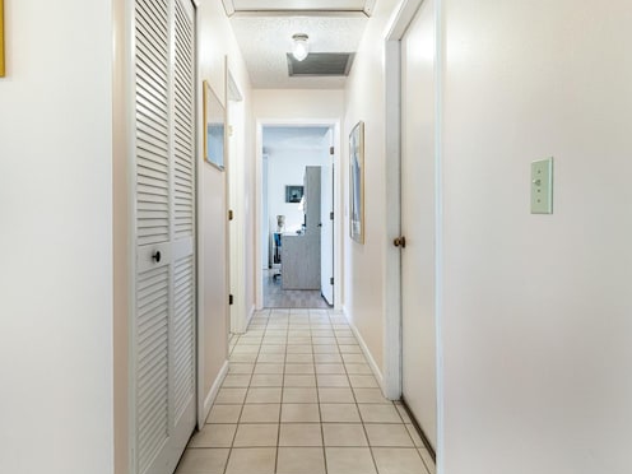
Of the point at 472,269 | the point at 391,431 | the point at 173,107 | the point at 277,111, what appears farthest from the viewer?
the point at 277,111

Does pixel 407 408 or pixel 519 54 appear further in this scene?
pixel 407 408

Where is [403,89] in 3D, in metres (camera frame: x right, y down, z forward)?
(0.48, -0.81, 2.31)

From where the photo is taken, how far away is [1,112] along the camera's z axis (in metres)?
1.09

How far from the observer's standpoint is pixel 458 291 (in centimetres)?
136

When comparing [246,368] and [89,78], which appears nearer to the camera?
[89,78]

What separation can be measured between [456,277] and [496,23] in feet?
2.41

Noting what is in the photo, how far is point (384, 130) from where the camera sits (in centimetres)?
241

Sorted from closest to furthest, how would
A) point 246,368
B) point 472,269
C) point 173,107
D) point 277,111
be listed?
point 472,269 < point 173,107 < point 246,368 < point 277,111

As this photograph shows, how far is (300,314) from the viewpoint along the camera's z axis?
175 inches

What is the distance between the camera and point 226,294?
2.70m

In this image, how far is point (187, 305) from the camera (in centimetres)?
187

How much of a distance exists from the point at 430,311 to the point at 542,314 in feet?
3.31

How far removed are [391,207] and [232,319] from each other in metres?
1.96

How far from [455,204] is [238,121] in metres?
2.67

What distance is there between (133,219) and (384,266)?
1.53 m

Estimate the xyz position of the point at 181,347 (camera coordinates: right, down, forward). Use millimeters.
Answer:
(-577, 472, 1769)

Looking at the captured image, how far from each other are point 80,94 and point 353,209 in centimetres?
271

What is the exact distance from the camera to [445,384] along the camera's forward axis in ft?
4.85

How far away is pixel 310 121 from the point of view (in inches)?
175

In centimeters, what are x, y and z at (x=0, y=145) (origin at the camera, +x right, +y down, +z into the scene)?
(-86, -25, 109)

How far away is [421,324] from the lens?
80.6 inches

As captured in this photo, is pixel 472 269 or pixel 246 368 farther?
pixel 246 368
